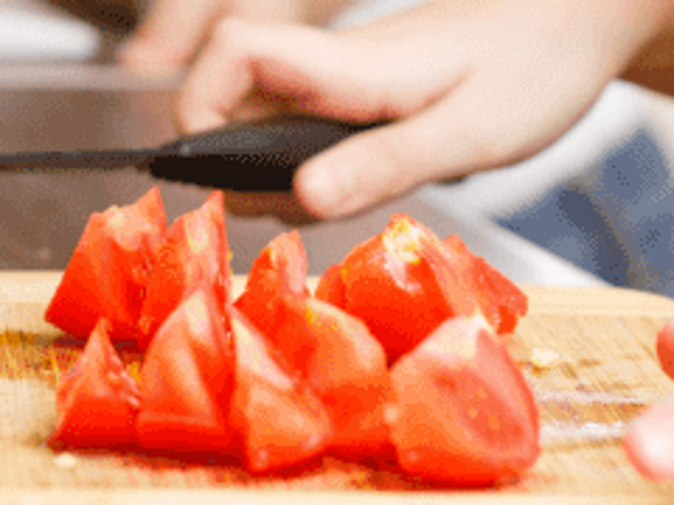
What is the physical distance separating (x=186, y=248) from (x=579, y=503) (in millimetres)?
184

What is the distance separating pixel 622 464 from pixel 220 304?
13 cm

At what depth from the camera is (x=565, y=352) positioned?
804 mm

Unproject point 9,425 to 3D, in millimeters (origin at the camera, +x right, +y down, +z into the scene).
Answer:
(-101, 53, 675)

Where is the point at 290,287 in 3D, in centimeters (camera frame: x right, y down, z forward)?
(-1, 1, 70)

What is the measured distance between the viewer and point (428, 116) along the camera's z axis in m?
1.13

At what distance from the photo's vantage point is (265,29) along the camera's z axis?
113 centimetres

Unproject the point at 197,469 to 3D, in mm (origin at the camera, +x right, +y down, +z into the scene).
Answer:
(-40, 63, 632)

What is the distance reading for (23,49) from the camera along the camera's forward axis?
176cm

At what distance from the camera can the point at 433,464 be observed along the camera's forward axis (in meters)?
0.62

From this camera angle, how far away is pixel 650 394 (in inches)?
29.7

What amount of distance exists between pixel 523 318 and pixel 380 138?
28 centimetres

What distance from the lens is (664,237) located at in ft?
6.42

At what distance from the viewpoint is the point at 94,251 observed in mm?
765

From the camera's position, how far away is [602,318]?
855 millimetres
